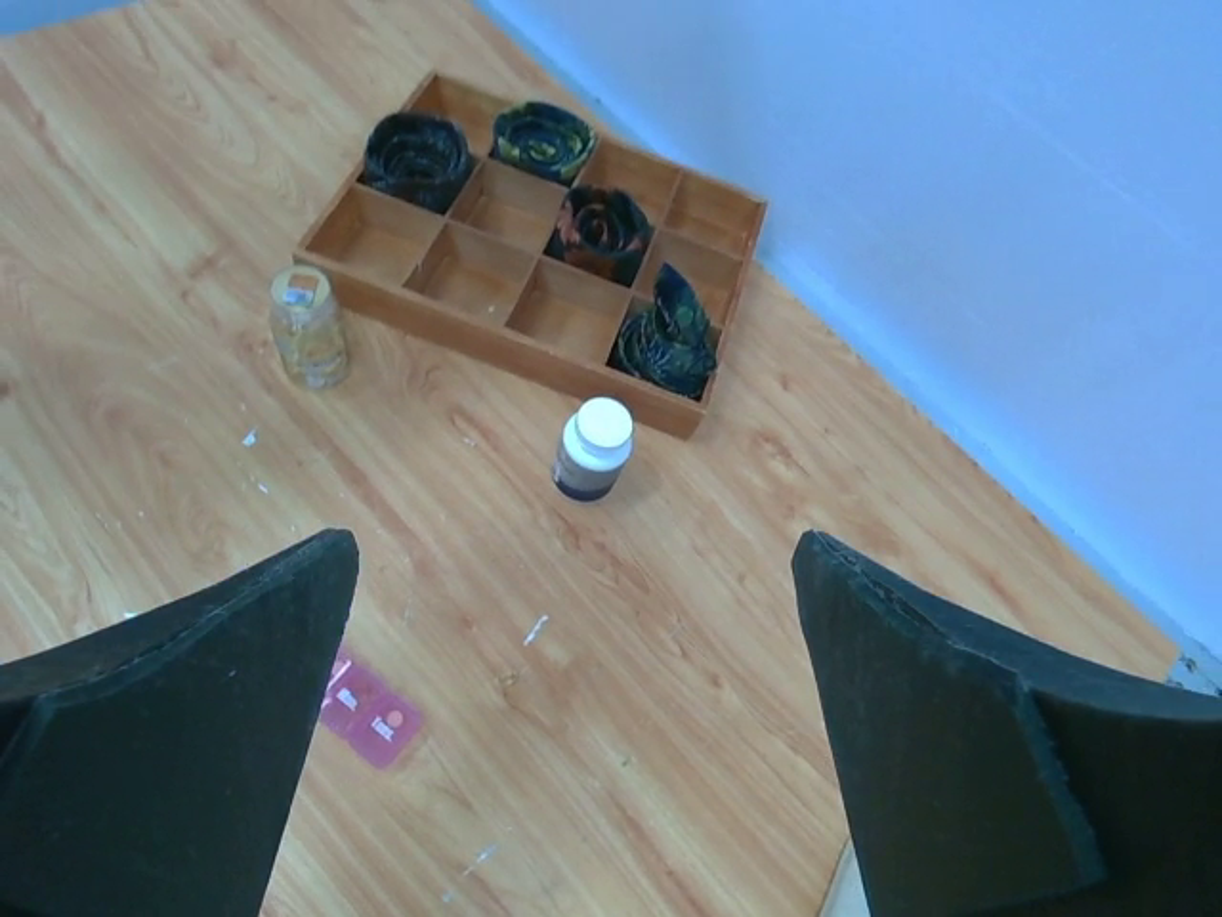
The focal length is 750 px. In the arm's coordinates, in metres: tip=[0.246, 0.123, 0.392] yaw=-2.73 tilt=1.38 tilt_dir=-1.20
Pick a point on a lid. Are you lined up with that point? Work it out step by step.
Lid: pixel (604, 421)
Spot straight below the gripper: (462, 764)
Gap right in the picture ≈ 0.070 m
Gap up in the picture ≈ 0.214 m
Picture right, in the arm's axes = (cos(yaw), sin(yaw)) = (cos(-2.73), sin(-2.73)) = (-0.916, -0.400)
Picture up, in the arm's axes = (-sin(yaw), cos(yaw)) = (0.400, -0.916)
Move = gap right * picture right + gap up * picture up = 0.070 * (-0.916, -0.400) + 0.214 * (0.400, -0.916) = (0.021, -0.224) m
Target = tip + move = (0.246, 0.123) + (0.021, -0.224) = (0.267, -0.101) m
Length of the move = sqrt(0.021^2 + (-0.224)^2) = 0.225 m
Lined up (within 0.02 m)? 0.225 >= 0.02, so no
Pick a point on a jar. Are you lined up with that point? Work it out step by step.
Jar: pixel (308, 325)
Spot straight below the gripper: (462, 764)
Gap right in the picture ≈ -0.137 m
Gap up in the picture ≈ 0.270 m
Picture right, in the arm's axes = (cos(yaw), sin(yaw)) = (cos(-2.73), sin(-2.73)) = (-0.916, -0.400)
Picture up, in the arm's axes = (-sin(yaw), cos(yaw)) = (0.400, -0.916)
Move = gap right * picture right + gap up * picture up = -0.137 * (-0.916, -0.400) + 0.270 * (0.400, -0.916) = (0.233, -0.193) m
Target = tip + move = (0.246, 0.123) + (0.233, -0.193) = (0.479, -0.070) m
Length of the move = sqrt(0.233^2 + (-0.193)^2) = 0.303 m
Lined up (within 0.02 m)? 0.303 >= 0.02, so no
